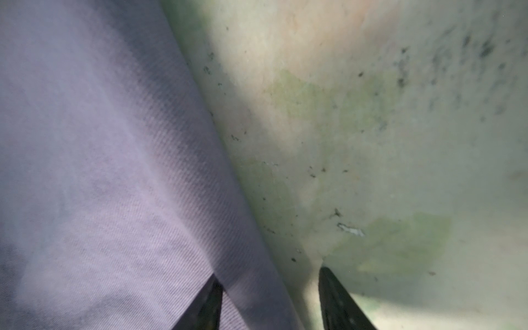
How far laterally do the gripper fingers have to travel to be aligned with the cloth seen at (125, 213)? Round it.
Just about 0.07m left.
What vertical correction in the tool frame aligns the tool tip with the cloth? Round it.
0.03m up in the tool frame.
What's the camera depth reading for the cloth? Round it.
0.10m, roughly.
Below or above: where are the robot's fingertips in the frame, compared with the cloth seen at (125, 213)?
In the frame, the robot's fingertips are below the cloth seen at (125, 213).
